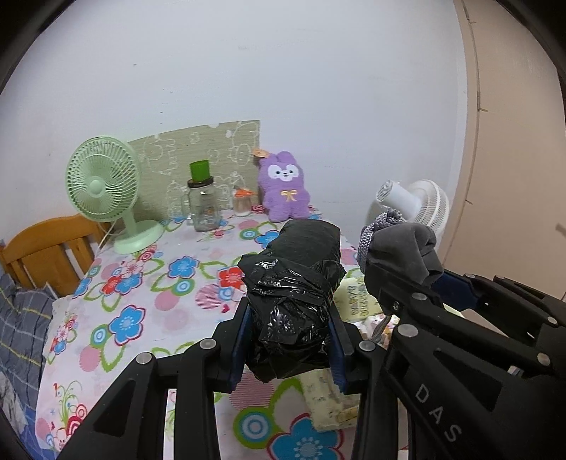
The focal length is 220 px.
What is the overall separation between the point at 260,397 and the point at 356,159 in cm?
77.3

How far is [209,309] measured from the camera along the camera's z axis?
339mm

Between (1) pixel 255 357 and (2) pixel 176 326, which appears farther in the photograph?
(2) pixel 176 326

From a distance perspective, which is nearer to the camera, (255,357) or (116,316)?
(255,357)

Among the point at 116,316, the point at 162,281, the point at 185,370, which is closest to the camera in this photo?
the point at 185,370

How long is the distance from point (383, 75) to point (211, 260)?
85.5 centimetres

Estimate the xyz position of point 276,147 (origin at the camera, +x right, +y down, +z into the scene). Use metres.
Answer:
(-0.027, -0.314, 0.636)

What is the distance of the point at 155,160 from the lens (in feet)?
1.78

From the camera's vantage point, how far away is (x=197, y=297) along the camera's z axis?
36.1cm

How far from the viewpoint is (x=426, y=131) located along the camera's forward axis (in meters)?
0.72

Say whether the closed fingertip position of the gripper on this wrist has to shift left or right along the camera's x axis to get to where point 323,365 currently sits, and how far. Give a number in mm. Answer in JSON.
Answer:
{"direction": "right", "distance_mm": 18}

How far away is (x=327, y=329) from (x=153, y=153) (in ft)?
2.25

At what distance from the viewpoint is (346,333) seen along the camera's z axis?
3.22 inches

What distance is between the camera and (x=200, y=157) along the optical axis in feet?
1.92

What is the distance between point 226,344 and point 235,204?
582 mm

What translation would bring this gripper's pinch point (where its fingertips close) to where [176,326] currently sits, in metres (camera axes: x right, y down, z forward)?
(-0.176, 0.093, 0.175)

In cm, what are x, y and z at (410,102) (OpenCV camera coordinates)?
(51.1, -59.2, 63.5)

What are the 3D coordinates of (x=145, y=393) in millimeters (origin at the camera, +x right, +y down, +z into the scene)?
(-41, 43, 43)

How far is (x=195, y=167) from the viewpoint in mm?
484

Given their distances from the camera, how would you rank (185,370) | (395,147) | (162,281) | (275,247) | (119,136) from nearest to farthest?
(185,370) → (275,247) → (162,281) → (119,136) → (395,147)

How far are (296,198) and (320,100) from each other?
0.35m

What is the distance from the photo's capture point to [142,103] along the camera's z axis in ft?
1.42

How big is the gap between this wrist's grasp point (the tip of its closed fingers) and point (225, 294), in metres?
0.27

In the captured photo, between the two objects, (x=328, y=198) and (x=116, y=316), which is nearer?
(x=116, y=316)

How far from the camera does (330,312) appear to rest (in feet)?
0.32

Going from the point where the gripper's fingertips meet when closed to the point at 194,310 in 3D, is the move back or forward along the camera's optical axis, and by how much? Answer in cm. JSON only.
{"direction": "forward", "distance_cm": 20.6}

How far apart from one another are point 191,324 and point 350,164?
711 mm
